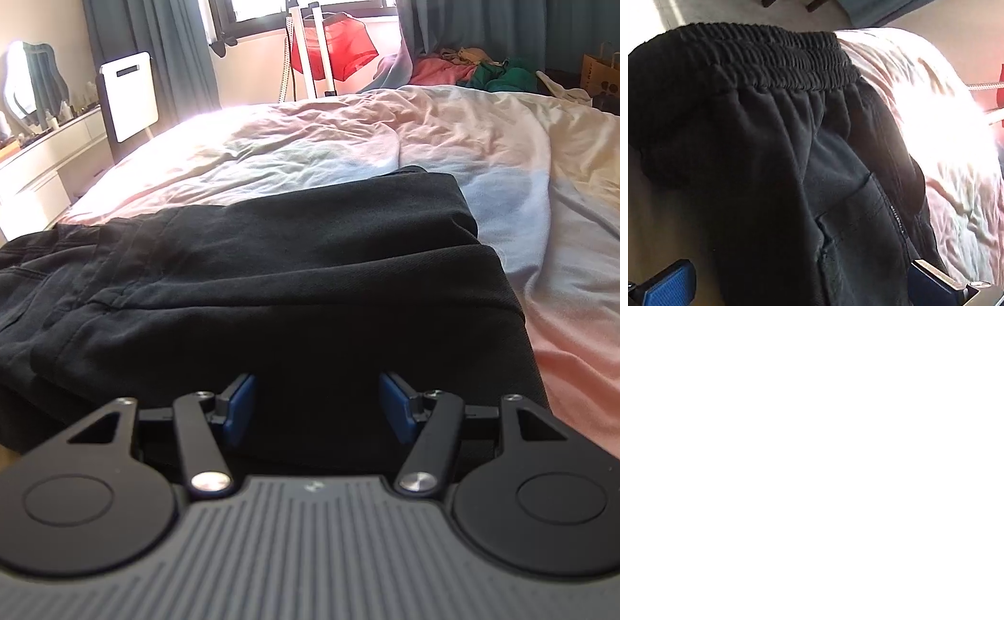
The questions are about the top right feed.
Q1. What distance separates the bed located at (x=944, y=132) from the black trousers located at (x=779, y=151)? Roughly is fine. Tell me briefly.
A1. I'd say 509 millimeters.

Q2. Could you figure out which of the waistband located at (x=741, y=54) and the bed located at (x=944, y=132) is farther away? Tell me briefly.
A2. I'd go with the bed.

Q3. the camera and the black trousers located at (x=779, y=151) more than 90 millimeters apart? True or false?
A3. True.

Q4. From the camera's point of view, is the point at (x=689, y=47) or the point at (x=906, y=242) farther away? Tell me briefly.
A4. Looks like the point at (x=906, y=242).

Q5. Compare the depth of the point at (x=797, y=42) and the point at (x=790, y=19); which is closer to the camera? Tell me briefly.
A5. The point at (x=797, y=42) is in front.

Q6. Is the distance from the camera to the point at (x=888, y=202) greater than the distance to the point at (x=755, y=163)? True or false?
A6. True.

